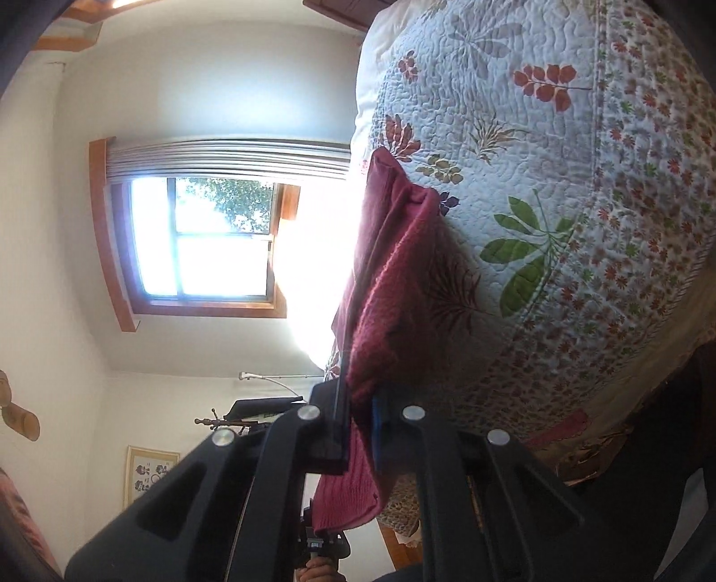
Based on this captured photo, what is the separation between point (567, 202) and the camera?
0.230 m

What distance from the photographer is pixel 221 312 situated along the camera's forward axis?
2.525 meters

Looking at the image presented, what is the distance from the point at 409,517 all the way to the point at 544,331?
2.254 feet

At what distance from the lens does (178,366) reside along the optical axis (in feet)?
8.920

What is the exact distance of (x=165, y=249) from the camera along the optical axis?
2.077m

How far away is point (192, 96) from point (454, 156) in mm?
2063

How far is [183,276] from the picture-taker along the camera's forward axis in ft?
7.634

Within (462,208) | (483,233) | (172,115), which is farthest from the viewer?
(172,115)

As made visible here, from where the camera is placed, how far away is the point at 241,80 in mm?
1397

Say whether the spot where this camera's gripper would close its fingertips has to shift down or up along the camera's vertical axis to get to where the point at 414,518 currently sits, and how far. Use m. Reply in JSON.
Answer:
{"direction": "down", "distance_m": 0.602}

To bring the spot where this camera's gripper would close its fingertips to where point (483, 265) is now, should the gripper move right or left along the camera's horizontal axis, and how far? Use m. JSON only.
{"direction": "right", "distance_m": 0.136}

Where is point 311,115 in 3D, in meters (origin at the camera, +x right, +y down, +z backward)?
(-0.360, -1.316, -1.698)

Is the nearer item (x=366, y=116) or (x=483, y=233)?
(x=483, y=233)

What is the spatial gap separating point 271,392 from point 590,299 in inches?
126.22

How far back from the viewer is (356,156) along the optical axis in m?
1.255

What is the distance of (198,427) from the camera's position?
229.2 centimetres

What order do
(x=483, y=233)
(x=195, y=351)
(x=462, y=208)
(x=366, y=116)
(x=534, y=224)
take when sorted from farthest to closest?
(x=195, y=351) → (x=366, y=116) → (x=462, y=208) → (x=483, y=233) → (x=534, y=224)

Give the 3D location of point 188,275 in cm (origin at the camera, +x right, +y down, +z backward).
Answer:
(-170.7, -18.0, -234.4)

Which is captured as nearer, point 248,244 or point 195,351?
point 248,244

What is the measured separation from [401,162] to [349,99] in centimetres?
173.2

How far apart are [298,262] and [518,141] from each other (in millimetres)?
2253

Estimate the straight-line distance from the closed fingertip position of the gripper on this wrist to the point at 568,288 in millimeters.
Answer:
232

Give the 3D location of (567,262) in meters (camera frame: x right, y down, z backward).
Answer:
(0.212, -0.032, -0.222)

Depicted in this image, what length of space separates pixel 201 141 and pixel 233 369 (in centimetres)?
249.1

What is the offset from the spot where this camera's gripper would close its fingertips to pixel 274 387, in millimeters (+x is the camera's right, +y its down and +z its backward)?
(-1005, 1065, -2878)

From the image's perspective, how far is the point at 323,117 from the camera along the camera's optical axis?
173.2cm

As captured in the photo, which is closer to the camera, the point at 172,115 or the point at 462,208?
the point at 462,208
